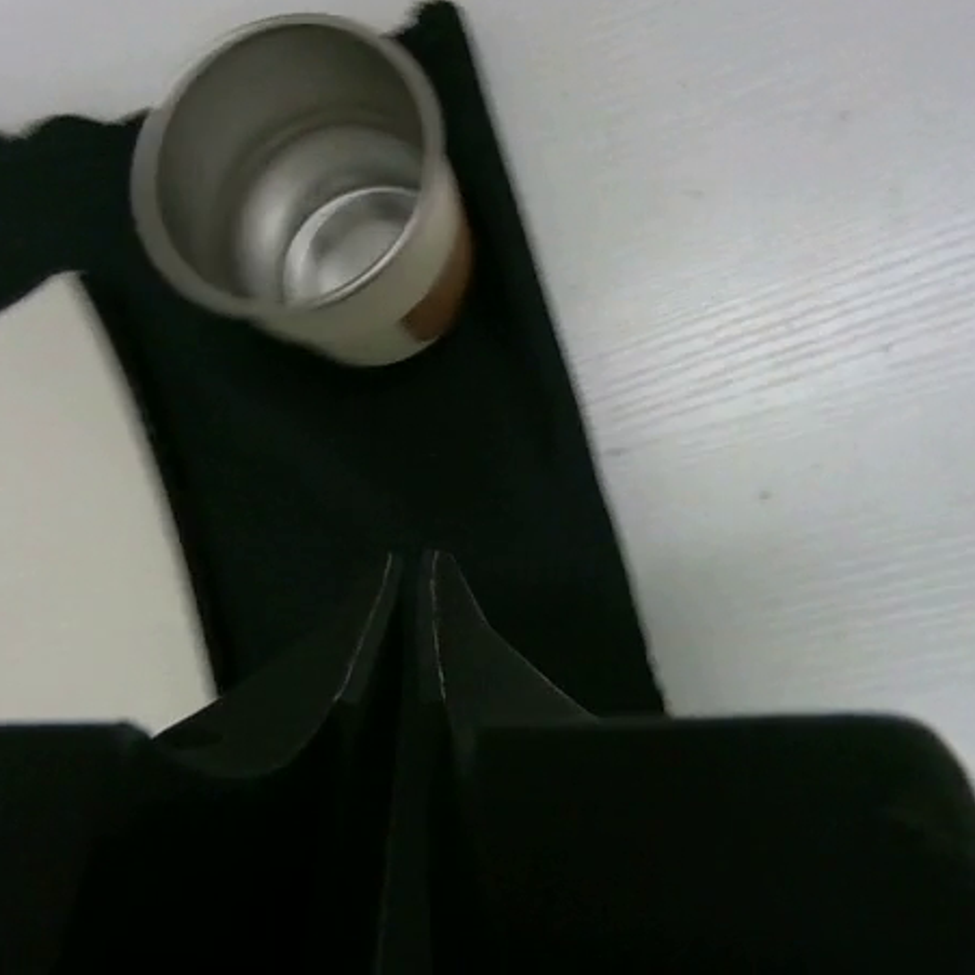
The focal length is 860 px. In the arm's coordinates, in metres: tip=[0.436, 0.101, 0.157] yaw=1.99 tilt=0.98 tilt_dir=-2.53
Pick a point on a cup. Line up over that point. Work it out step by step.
Cup: at (299, 187)
Going straight down, the gripper lands at: (533, 552)
Offset right in the image ≈ -0.065 m
Offset up in the image ≈ 0.113 m
Image right, in the arm's axes = (cos(yaw), sin(yaw)) = (cos(1.99), sin(1.99)) = (-0.407, 0.913)
Image up, in the arm's axes = (-sin(yaw), cos(yaw)) = (-0.913, -0.407)
Move = offset right × image right + offset up × image up = -0.065 × (-0.407, 0.913) + 0.113 × (-0.913, -0.407) = (-0.077, -0.105) m
New position = tip + move = (0.436, 0.101) + (-0.077, -0.105) = (0.359, -0.004) m
Distance to move = √((-0.077)² + (-0.105)²) = 0.130 m
Already lined up (within 0.02 m)? 0.130 ≥ 0.02, so no
